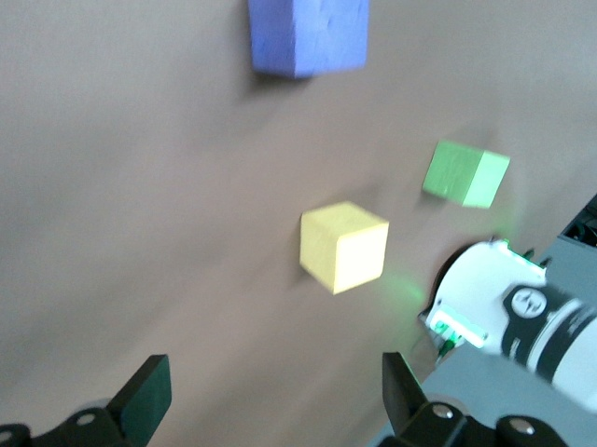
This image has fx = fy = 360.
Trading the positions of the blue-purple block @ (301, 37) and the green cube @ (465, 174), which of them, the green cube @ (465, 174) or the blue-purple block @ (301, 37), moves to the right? the blue-purple block
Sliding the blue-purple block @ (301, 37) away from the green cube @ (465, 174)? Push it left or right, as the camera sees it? left
